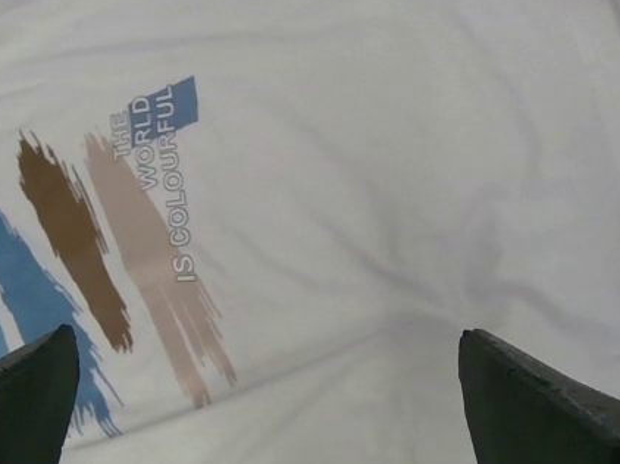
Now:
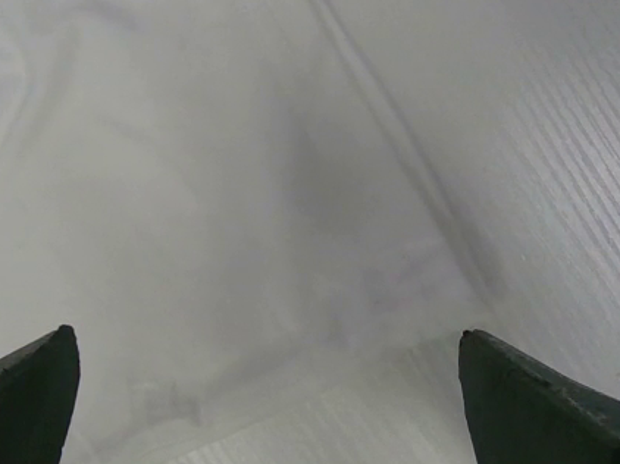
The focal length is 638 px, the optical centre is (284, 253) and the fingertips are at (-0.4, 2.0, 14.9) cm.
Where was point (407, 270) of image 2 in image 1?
out of view
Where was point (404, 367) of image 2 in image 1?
out of view
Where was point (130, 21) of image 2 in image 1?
[560, 321]
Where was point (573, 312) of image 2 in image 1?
out of view
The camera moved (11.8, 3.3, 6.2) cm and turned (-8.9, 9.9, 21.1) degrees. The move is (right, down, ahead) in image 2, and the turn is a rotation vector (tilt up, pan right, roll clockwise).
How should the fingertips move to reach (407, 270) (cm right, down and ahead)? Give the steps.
In image 1: out of view, so can't triangulate
Depth ≈ 20.0 cm
Right of the camera = (x - centre x) × depth / focal length = (407 - 284) × 20.0 / 638 = 3.9 cm
Down from the camera = (y - centre y) × depth / focal length = (270 - 253) × 20.0 / 638 = 0.5 cm
From the fingertips = (right, down, depth) - fingertips = (3.9, 0.5, 20.0) - (-0.4, 2.0, 14.9) = (4.3, -1.5, 5.1) cm
Between the fingers? no
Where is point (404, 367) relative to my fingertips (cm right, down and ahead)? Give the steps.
In image 1: out of view, so can't triangulate
Depth ≈ 20.3 cm
Right of the camera = (x - centre x) × depth / focal length = (404 - 284) × 20.3 / 638 = 3.8 cm
Down from the camera = (y - centre y) × depth / focal length = (367 - 253) × 20.3 / 638 = 3.6 cm
From the fingertips = (right, down, depth) - fingertips = (3.8, 3.6, 20.3) - (-0.4, 2.0, 14.9) = (4.2, 1.6, 5.4) cm
Between the fingers? no
